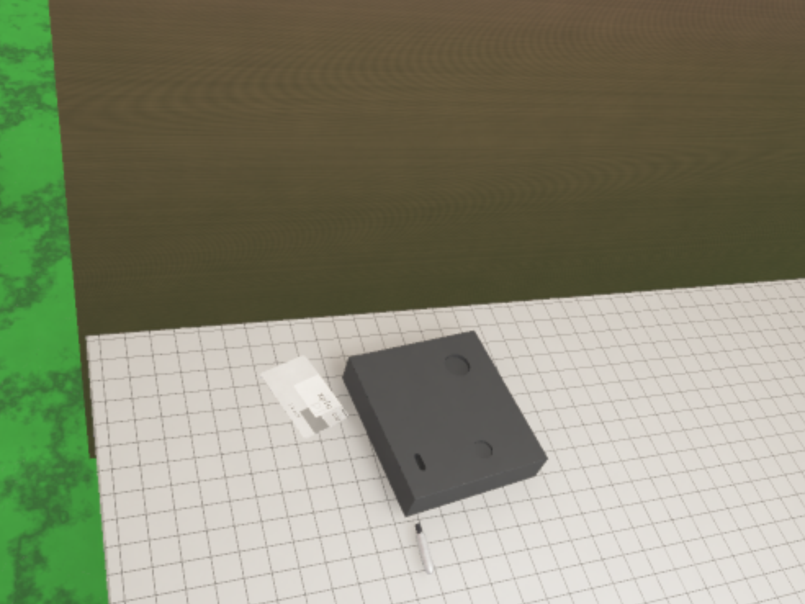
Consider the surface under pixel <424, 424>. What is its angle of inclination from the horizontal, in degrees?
approximately 0°
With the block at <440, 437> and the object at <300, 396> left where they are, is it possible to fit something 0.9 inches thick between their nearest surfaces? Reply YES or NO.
NO
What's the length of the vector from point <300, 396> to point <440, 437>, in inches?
approximately 5.8 inches
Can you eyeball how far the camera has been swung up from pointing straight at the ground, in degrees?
approximately 43°
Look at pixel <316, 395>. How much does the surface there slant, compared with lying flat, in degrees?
approximately 0°
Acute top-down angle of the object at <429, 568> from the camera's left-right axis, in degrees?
approximately 76°
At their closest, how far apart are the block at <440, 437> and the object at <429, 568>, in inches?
approximately 0.4 inches
